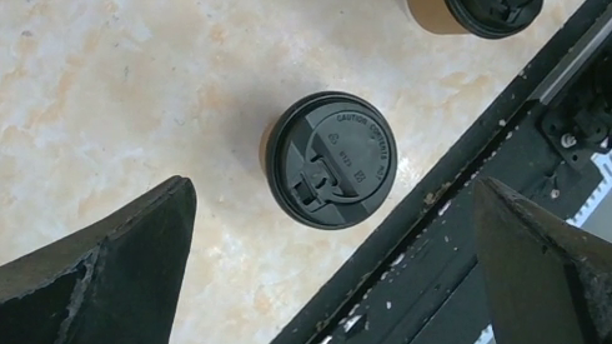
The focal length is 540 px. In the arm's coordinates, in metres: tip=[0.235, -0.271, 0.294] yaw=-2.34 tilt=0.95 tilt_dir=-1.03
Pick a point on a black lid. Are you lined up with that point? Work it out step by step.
Black lid: pixel (331, 141)
Where the gripper would land if lowered straight down: (207, 156)
Gap right in the image ≈ 0.065 m
Gap up in the image ≈ 0.012 m
Image right, in the arm's axes = (cos(yaw), sin(yaw)) = (cos(-2.34), sin(-2.34)) = (-0.696, -0.718)
Image up, in the arm's axes = (-sin(yaw), cos(yaw)) = (0.718, -0.696)
Move = gap right × image right + gap up × image up = 0.065 × (-0.696, -0.718) + 0.012 × (0.718, -0.696) = (-0.037, -0.055) m
New position = tip + move = (0.235, -0.271) + (-0.037, -0.055) = (0.198, -0.326) m
Distance to move = √((-0.037)² + (-0.055)²) = 0.066 m
Lined up (within 0.02 m)? 0.066 ≥ 0.02, so no
